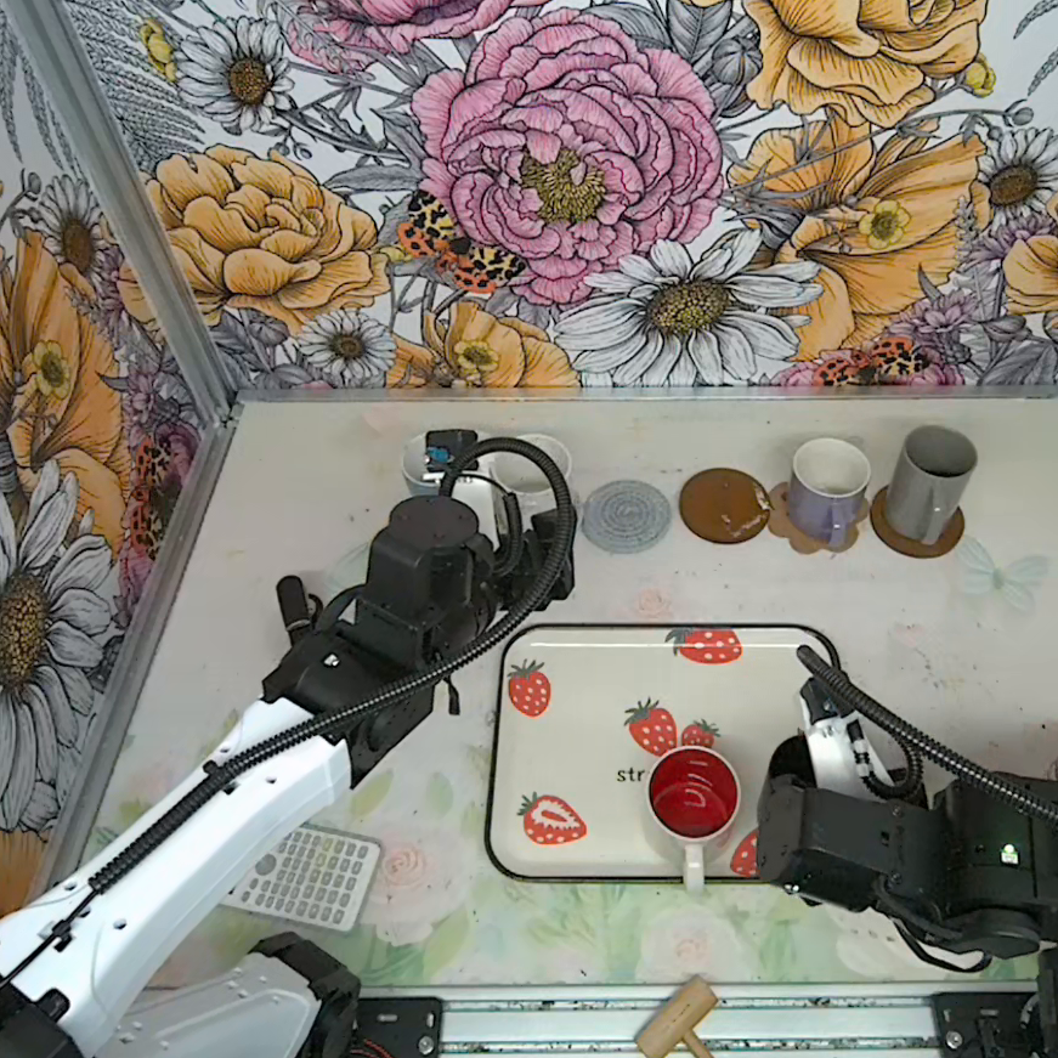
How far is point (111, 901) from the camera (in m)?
0.437
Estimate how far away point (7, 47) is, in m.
0.862
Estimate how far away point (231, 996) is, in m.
0.583
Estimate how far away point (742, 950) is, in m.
0.803
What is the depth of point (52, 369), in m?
0.925
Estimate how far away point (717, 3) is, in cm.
90.7
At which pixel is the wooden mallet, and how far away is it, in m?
(678, 1020), 0.750 m
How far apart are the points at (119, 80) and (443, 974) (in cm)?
92.9
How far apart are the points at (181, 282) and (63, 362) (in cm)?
23.1
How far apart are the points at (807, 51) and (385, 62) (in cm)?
43.3
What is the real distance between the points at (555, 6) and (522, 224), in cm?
25.1
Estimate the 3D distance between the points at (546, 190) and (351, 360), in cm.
38.7
